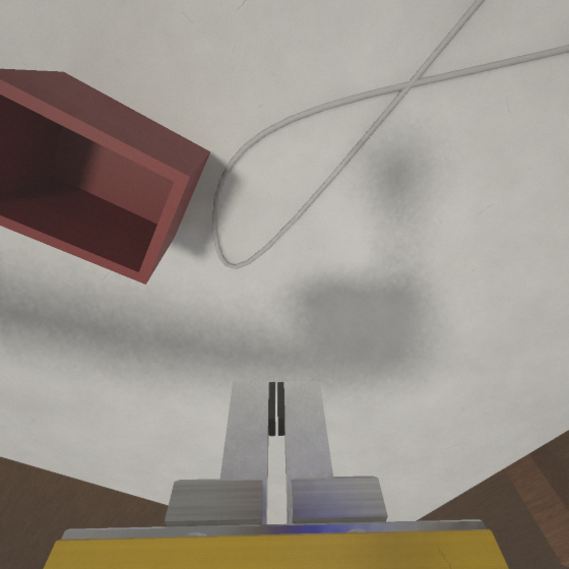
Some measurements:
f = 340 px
Input: Next: point (120, 18) or point (431, 382), which is closer to the camera?
Output: point (120, 18)
Input: Next: point (422, 316) or point (200, 72), which is closer to the camera?
Output: point (200, 72)
Input: Next: the bin at (89, 178) or point (33, 139), which is closer to the camera?
Output: point (33, 139)
Input: Next: point (400, 79) or point (215, 414), which is closer to the camera?
Output: point (400, 79)
Input: What is the Euclidean distance between the bin at (89, 178) and point (422, 316) in inches?
Output: 11.1 inches
